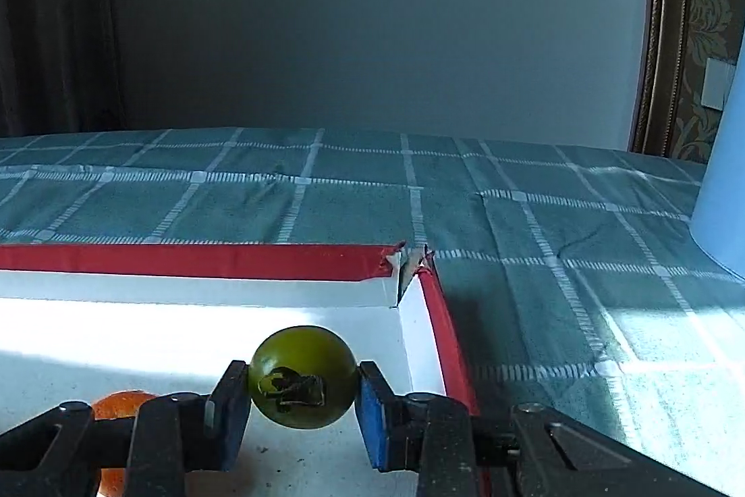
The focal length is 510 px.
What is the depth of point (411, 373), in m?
0.221
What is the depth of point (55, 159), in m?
0.494
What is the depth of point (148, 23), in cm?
113.3
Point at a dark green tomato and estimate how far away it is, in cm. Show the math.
Location: (301, 373)
Edges: (303, 325), (303, 428)
Span in the image = 428 - 325 = 103 px
Real span ≈ 2.8 cm
Depth = focal length * real span / span in the image = 510 * 2.8 / 103 = 13.9 cm
